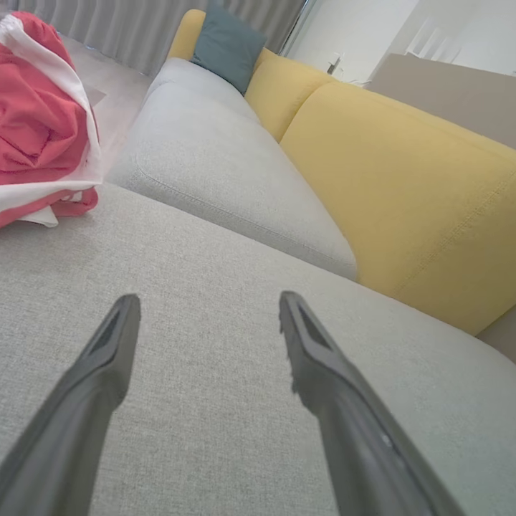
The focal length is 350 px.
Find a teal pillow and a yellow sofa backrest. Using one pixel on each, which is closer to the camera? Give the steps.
Teal pillow: at (231, 41), depth: about 240.9 cm
Yellow sofa backrest: at (456, 216), depth: about 66.5 cm
Compare the depths: 66.5 < 240.9
Closer to the camera: yellow sofa backrest
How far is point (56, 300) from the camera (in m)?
0.250
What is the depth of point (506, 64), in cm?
132.0
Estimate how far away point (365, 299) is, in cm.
50.5
